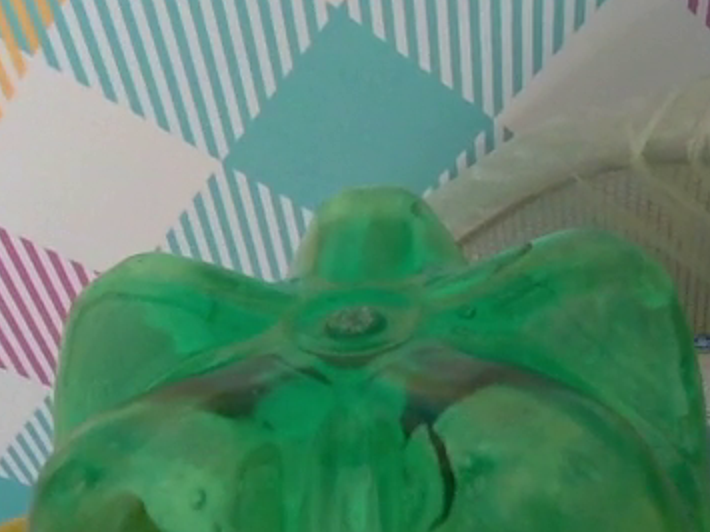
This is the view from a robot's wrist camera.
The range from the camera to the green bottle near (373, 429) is 63 mm.
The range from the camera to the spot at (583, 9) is 320 mm.
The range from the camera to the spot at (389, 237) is 103 mm.
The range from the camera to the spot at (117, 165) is 351 mm.
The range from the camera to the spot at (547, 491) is 60 mm.
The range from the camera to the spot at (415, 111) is 345 mm.
